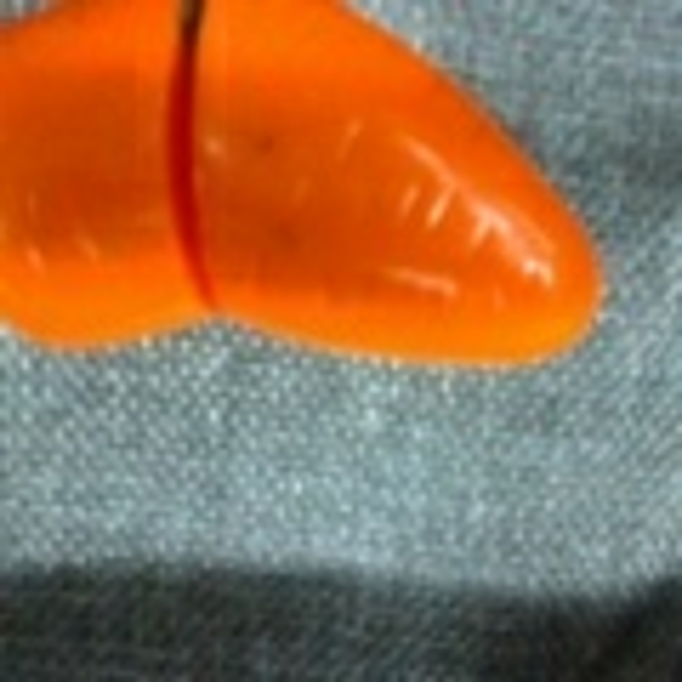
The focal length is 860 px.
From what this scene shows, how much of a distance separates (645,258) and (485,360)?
4.0 cm

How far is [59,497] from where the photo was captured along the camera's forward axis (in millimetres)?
114

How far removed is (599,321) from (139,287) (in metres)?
0.061

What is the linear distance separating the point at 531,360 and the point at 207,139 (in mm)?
36

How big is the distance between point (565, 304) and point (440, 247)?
1.3 cm

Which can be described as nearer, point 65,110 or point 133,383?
point 65,110

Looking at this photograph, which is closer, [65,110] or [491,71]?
[65,110]

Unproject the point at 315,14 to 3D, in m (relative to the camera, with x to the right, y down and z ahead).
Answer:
(-0.005, -0.031, 0.076)

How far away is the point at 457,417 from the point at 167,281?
5.0 centimetres

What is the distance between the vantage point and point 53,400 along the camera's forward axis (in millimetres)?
111

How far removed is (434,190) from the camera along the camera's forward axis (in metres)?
0.074

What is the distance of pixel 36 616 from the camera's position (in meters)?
0.117

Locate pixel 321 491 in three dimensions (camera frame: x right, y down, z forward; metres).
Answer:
(-0.006, 0.017, 0.117)

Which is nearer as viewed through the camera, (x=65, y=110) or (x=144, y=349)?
(x=65, y=110)

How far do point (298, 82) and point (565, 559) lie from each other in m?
0.077

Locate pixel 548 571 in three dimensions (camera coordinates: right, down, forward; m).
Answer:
(0.025, 0.028, 0.120)

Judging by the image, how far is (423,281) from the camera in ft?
0.247

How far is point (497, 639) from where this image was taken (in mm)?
123

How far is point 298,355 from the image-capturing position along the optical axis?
11.2cm

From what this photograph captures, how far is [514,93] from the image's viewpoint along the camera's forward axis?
0.346 feet

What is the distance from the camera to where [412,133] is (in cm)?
7.4
